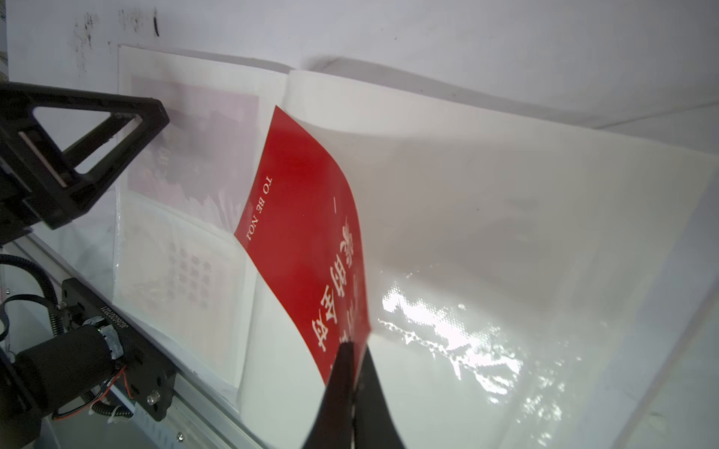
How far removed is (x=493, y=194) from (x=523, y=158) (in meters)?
0.02

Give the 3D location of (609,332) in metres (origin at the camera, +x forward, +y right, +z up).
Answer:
(0.117, 0.120, -0.051)

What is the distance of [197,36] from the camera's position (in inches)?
7.47

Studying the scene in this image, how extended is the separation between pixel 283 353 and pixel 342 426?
0.472 feet

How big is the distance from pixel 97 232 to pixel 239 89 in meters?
0.25

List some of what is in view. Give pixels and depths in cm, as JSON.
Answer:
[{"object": "pale card", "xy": [186, 272], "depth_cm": 22.0}, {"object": "red card", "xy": [303, 217], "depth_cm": 15.7}]

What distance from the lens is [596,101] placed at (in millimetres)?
111

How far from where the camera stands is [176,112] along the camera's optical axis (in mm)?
202

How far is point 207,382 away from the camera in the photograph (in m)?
0.24

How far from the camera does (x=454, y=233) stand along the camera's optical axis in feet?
0.44

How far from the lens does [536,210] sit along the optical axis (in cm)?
12.0

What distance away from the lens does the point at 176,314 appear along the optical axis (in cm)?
23.5

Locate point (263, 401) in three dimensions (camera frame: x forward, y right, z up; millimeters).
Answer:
(206, -72, -142)

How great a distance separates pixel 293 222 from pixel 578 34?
0.17m

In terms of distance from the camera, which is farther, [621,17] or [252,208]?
[252,208]

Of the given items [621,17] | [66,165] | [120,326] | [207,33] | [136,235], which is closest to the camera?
[621,17]

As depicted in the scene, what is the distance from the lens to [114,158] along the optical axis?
151 mm

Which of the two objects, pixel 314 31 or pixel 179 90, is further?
pixel 179 90
